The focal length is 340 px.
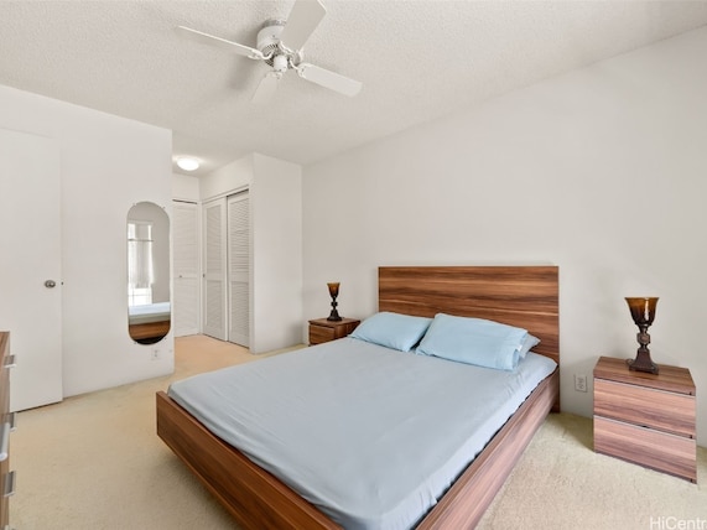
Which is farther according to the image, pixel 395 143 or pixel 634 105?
pixel 395 143

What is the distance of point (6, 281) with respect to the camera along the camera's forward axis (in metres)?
2.56

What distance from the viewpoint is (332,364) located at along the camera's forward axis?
7.62 feet

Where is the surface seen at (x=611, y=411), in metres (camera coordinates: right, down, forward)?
(1.45, 0.83, 1.90)

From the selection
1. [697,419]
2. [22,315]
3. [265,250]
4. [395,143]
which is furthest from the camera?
[265,250]

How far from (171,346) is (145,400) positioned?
76cm

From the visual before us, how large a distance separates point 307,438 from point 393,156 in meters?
2.90

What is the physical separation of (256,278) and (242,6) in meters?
2.86

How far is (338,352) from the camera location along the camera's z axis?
2.62 m

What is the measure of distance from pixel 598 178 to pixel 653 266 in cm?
67

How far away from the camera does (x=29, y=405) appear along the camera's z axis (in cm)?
265

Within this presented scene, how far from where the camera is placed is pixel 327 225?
425 centimetres

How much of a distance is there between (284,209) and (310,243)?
55 centimetres

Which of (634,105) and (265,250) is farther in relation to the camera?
(265,250)

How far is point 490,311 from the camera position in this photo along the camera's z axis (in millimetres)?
2745

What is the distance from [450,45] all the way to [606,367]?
219 cm

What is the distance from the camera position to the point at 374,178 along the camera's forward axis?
372 centimetres

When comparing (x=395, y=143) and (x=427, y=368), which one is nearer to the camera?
(x=427, y=368)

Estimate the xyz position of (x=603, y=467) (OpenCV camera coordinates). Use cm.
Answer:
(136, 110, 183)

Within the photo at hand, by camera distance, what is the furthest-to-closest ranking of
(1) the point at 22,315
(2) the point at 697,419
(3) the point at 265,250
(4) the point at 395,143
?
(3) the point at 265,250 → (4) the point at 395,143 → (1) the point at 22,315 → (2) the point at 697,419

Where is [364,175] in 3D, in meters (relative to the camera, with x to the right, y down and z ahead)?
(0.13, -1.02, 3.83)

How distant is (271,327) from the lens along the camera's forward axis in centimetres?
427

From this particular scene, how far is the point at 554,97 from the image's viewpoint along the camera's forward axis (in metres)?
2.51
